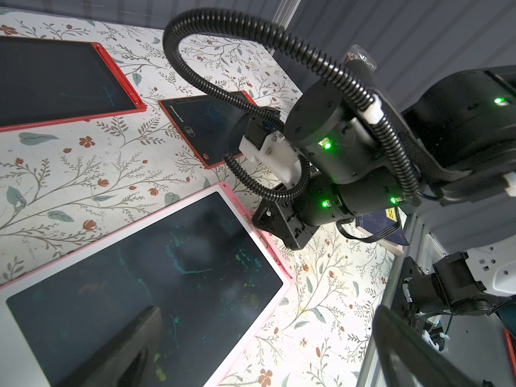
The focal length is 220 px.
Gripper needs to face the red tablet at pixel (28,82). What's the shift across and up/down in centimeters? left: 30.1 centimetres, then up: 8.0 centimetres
Tell me the distance from the camera to the red tablet at pixel (28,82). [centimeters] around 27.5 centimetres
